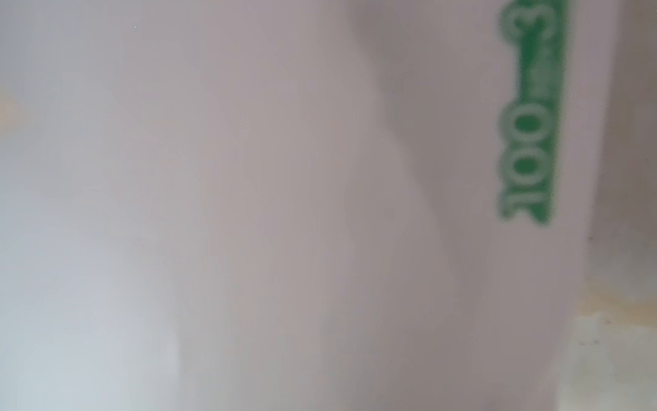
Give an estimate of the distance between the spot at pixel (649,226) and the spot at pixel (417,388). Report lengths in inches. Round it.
5
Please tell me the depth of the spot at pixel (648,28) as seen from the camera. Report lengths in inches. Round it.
6
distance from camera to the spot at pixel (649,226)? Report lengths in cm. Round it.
16
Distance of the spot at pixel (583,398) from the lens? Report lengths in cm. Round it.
16
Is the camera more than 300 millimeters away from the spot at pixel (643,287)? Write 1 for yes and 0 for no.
0
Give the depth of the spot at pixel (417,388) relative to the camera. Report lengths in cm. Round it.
6
